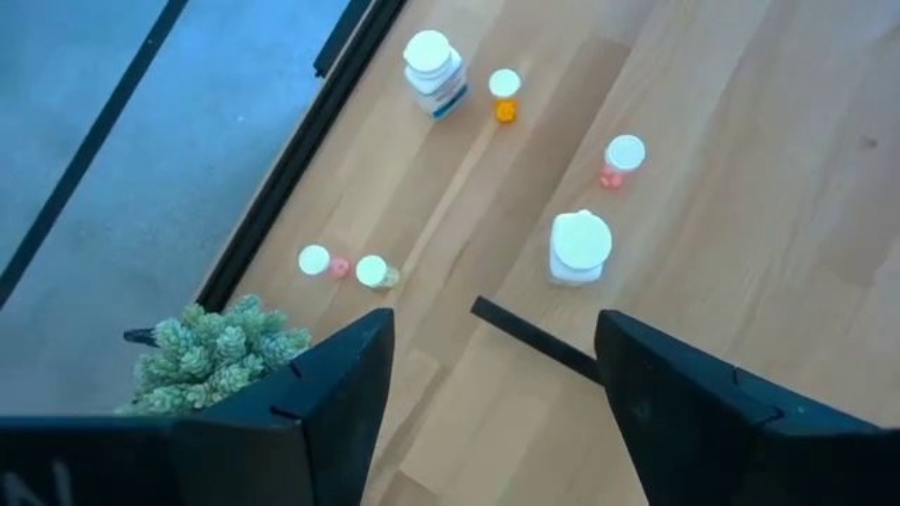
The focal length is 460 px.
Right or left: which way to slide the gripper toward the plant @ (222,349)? left
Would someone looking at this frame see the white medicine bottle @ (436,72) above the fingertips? Yes.
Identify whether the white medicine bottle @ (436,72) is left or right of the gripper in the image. left
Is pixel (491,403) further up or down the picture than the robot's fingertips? Down.
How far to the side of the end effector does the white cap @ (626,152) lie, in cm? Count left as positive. -11.7
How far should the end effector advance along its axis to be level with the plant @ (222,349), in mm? 196
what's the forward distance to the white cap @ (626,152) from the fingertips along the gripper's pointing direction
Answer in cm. 24.8
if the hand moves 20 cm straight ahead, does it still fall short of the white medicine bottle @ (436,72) Yes.
